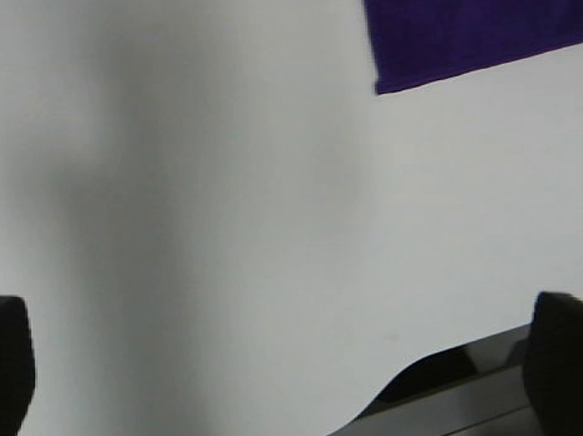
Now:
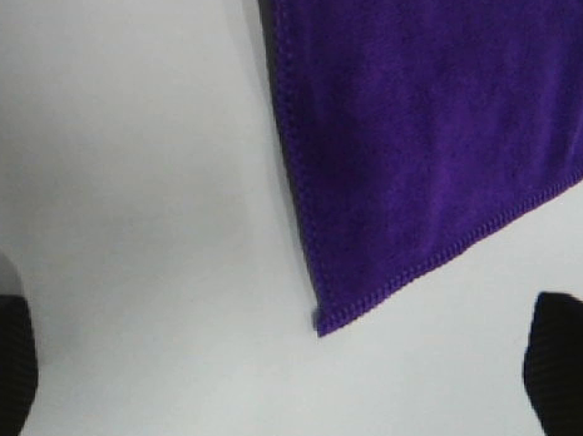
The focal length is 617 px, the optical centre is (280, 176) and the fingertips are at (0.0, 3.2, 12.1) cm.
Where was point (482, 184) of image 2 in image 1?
[506, 23]
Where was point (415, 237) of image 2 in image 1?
[449, 47]
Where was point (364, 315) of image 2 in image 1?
[409, 89]
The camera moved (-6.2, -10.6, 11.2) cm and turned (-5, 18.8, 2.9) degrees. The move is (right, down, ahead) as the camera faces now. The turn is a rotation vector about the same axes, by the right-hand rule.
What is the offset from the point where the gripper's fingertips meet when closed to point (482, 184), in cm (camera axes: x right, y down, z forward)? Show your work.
Same point in image 1: (506, 23)
Lens distortion: small
Corrected for the turn = (506, 23) rotated by (5, -18.8, -2.9) degrees = (288, -31)
Disparity in y = -31 - 184 = -215 px
Pixels from centre = -31 - 176 = -207 px
Depth = (focal length × move down - pixels from centre × move ahead) / disparity = (617 × (-10.6) - (-207) × 11.2) / (-215) = (-6540.2 - (-2318.4)) / (-215) = -4221.8 / (-215) = 19.6 cm
Right of the camera = (x - centre x) × depth / focal length = (482 - 280) × 19.6 / 617 = 6.4 cm
Down from the camera = (y - centre y) × depth / focal length = (184 - 176) × 19.6 / 617 = 0.3 cm
From the fingertips = (right, down, depth) - fingertips = (6.4, 0.3, 19.6) - (0.0, 3.2, 12.1) = (6.4, -2.9, 7.5) cm
Would the fingertips close on that exact spot? no
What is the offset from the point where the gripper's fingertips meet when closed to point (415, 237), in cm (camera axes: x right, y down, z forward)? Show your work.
Same point in image 1: (449, 47)
Lens distortion: small
Corrected for the turn = (449, 47) rotated by (5, -18.8, -2.9) degrees = (236, -9)
Disparity in y = -9 - 237 = -246 px
Pixels from centre = -9 - 176 = -185 px
Depth = (focal length × move down - pixels from centre × move ahead) / disparity = (617 × (-10.6) - (-185) × 11.2) / (-246) = (-6540.2 - (-2072)) / (-246) = -4468.2 / (-246) = 18.2 cm
Right of the camera = (x - centre x) × depth / focal length = (415 - 280) × 18.2 / 617 = 4.0 cm
Down from the camera = (y - centre y) × depth / focal length = (237 - 176) × 18.2 / 617 = 1.8 cm
From the fingertips = (right, down, depth) - fingertips = (4.0, 1.8, 18.2) - (0.0, 3.2, 12.1) = (4.0, -1.4, 6.1) cm
Would the fingertips close on that exact spot? no
